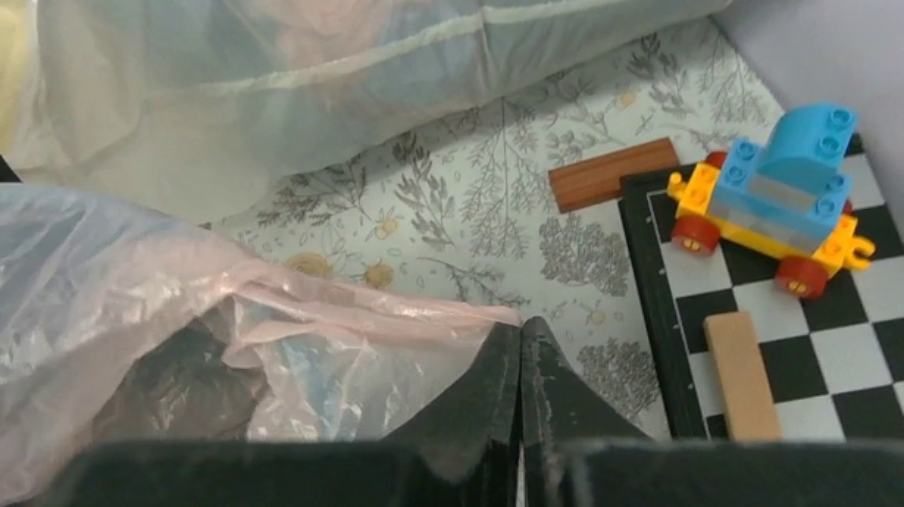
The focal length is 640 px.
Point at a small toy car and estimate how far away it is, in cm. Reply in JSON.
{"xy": [776, 199], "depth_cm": 32.3}
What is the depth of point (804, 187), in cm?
30.4
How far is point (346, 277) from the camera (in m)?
0.45
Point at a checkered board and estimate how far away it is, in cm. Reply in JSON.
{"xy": [838, 359], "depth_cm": 35.9}
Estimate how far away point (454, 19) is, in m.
0.34
